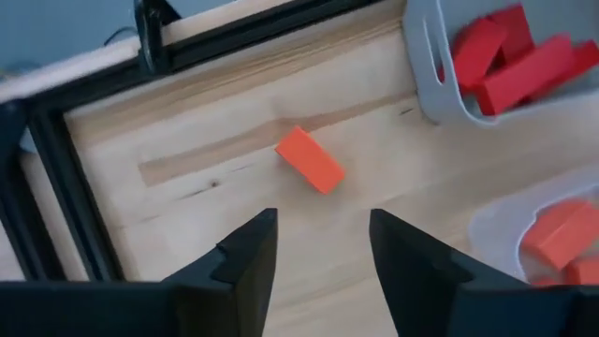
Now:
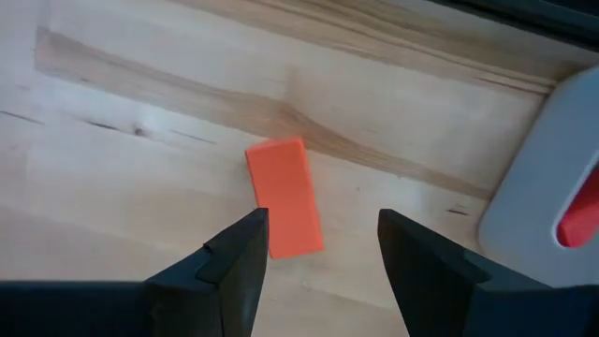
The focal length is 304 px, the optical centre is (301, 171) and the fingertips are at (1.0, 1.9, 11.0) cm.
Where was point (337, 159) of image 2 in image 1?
[327, 126]
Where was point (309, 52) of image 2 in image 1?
[275, 86]
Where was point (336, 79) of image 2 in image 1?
[297, 89]
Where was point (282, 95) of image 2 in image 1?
[275, 115]
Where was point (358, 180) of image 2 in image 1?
[346, 129]
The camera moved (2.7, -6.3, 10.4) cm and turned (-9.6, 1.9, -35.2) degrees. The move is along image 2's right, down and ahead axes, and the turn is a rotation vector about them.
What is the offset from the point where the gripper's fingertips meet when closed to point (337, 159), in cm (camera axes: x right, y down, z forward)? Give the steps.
Same point in image 1: (327, 126)
Lens distortion: small
With the camera's turn undone = (327, 126) rotated by (9.6, -1.9, 35.2) degrees = (355, 97)
Parallax in y = 97 - 159 = -62 px
Pixels from centre = 97 - 171 = -74 px
Depth = (focal length · move down - pixels from centre · move ahead) / parallax = (304 · (-6.3) - (-74) · 10.4) / (-62) = (-1915.2 - (-769.6)) / (-62) = -1145.6 / (-62) = 18.5 cm
Right of the camera = (x - centre x) · depth / focal length = (337 - 301) · 18.5 / 304 = 2.2 cm
Down from the camera = (y - centre y) · depth / focal length = (159 - 171) · 18.5 / 304 = -0.7 cm
From the fingertips = (right, down, depth) - fingertips = (2.2, -0.7, 18.5) - (1.0, 1.9, 11.0) = (1.2, -2.6, 7.5) cm
Would closing now pinch that exact spot? no
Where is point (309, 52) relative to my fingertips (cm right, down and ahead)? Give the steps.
Same point in image 1: (275, 86)
Lens distortion: small
With the camera's turn undone = (275, 86) rotated by (9.6, -1.9, 35.2) degrees = (337, 28)
Parallax in x = 337 - 309 = 28 px
Pixels from centre = 337 - 301 = 36 px
Depth = (focal length · move right - pixels from centre · move ahead) / parallax = (304 · 2.7 - 36 · 10.4) / 28 = (820.8 - 374.4) / 28 = 446.4 / 28 = 15.9 cm
Right of the camera = (x - centre x) · depth / focal length = (309 - 301) · 15.9 / 304 = 0.4 cm
Down from the camera = (y - centre y) · depth / focal length = (52 - 171) · 15.9 / 304 = -6.2 cm
From the fingertips = (right, down, depth) - fingertips = (0.4, -6.2, 15.9) - (1.0, 1.9, 11.0) = (-0.6, -8.1, 4.9) cm
Would closing now pinch that exact spot? no
